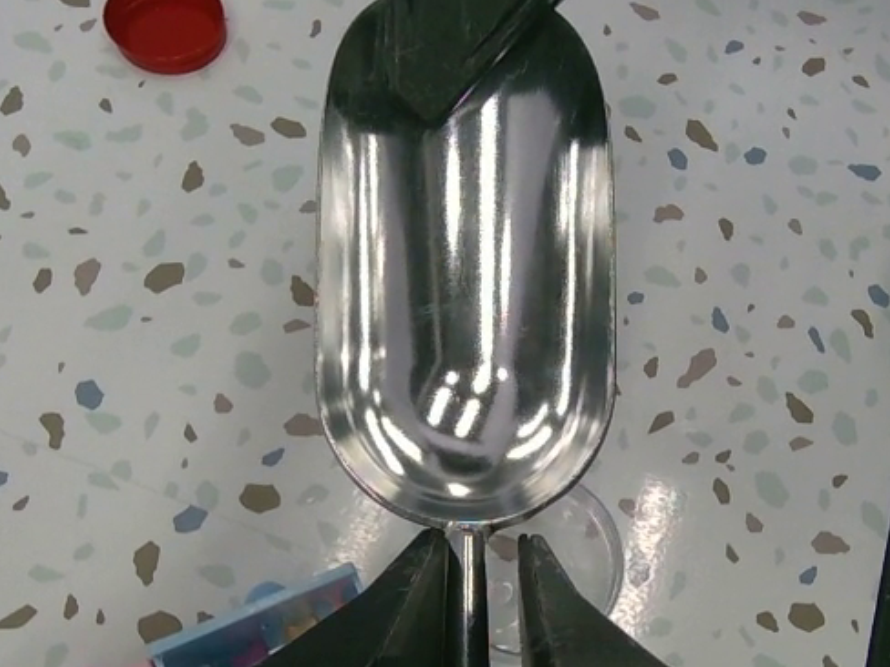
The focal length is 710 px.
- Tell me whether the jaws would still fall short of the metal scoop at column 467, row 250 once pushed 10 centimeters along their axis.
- no
